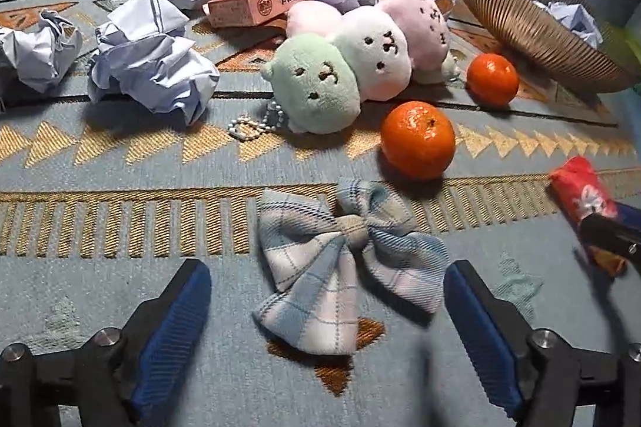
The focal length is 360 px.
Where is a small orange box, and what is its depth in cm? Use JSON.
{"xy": [254, 4], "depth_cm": 19.1}
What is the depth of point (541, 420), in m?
0.05
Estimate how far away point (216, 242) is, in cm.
13.6
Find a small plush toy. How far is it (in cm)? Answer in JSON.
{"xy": [372, 44], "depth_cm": 16.9}
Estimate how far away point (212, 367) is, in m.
0.11
